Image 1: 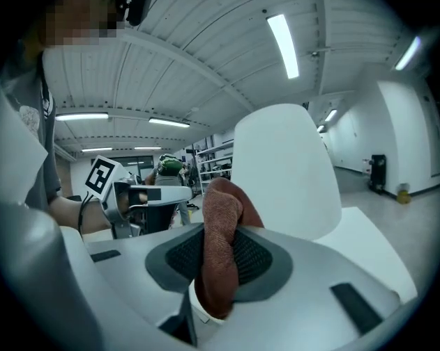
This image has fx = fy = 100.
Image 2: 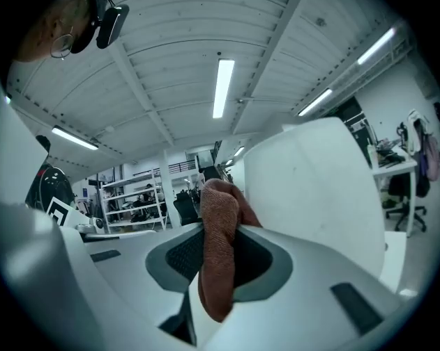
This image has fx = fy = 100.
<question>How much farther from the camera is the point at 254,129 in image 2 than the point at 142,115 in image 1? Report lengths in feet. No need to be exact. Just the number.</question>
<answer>5</answer>
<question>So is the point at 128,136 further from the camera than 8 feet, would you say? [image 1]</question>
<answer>yes</answer>
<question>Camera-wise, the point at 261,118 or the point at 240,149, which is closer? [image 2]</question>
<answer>point at 261,118</answer>
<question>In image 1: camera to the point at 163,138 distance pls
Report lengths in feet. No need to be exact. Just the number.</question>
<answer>14</answer>
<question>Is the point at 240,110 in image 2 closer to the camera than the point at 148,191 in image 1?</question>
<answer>no</answer>
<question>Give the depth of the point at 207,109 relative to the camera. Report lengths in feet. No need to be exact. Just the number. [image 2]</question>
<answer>7</answer>
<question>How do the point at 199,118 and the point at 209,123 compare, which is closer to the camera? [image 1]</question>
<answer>point at 199,118</answer>
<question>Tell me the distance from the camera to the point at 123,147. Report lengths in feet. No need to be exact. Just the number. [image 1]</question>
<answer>12</answer>
